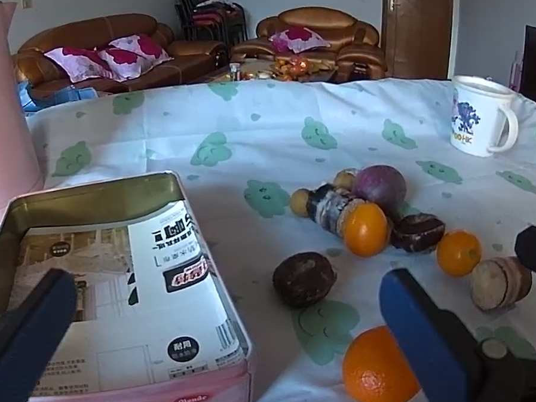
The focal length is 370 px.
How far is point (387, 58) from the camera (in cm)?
392.7
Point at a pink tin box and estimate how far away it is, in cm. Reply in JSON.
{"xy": [155, 350], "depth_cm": 19.5}
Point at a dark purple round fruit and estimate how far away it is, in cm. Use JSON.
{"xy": [378, 183], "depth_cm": 29.1}
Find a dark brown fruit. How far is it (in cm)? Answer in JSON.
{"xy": [305, 278], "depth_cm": 22.0}
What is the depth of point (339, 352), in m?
0.188
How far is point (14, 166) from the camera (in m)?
0.333
